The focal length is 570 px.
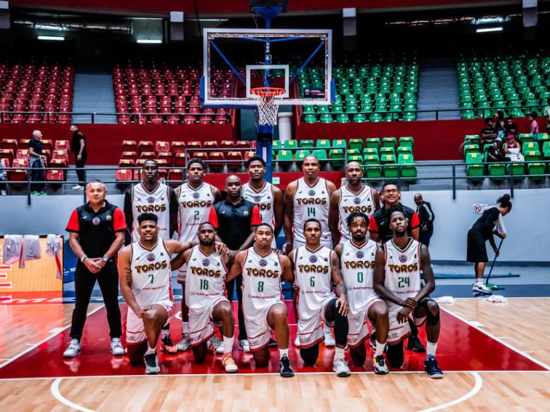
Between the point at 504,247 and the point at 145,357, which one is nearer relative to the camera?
the point at 145,357

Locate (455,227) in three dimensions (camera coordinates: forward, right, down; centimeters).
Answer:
(1204, 377, 46)

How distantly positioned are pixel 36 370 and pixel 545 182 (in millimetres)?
10749

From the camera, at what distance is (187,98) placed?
737 inches

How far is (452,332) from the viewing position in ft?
20.4

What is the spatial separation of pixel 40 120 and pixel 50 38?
627 cm

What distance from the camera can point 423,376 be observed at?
466cm

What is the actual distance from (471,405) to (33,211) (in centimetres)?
997

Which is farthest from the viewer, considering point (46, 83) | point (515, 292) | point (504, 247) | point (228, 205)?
point (46, 83)

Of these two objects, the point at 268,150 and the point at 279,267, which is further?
the point at 268,150

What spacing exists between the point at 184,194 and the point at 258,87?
4768 mm

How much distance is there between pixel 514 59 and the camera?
19.3 m

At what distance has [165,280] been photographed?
5142mm

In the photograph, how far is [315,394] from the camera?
165 inches

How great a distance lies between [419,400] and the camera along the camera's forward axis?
4.06 metres

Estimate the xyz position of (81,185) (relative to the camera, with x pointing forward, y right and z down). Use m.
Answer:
(12.61, -4.27, -0.45)

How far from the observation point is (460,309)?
7.51 m

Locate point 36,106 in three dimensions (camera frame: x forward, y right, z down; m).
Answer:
(17.05, -7.15, -2.98)

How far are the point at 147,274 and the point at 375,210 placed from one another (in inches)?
95.1

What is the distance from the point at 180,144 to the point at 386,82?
8.06m

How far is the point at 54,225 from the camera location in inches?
457

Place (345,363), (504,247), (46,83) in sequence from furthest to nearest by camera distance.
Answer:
(46,83), (504,247), (345,363)
